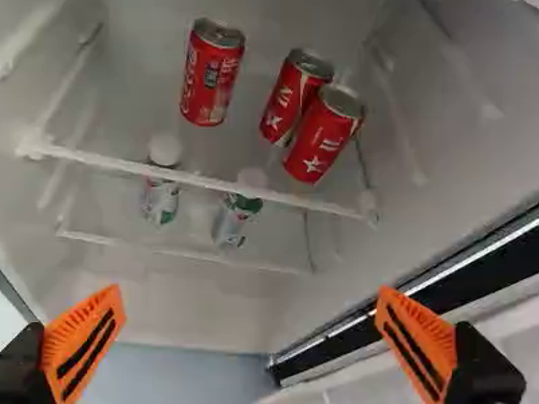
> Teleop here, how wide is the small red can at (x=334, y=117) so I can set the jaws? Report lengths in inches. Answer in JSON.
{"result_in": 2.0}
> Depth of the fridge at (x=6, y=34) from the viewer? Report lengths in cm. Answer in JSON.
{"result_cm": 24.9}
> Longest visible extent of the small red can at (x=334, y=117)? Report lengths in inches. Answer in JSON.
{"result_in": 4.3}
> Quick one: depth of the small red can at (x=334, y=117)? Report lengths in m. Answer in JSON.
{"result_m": 0.316}
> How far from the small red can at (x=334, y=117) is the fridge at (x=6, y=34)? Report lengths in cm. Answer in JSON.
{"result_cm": 28.9}
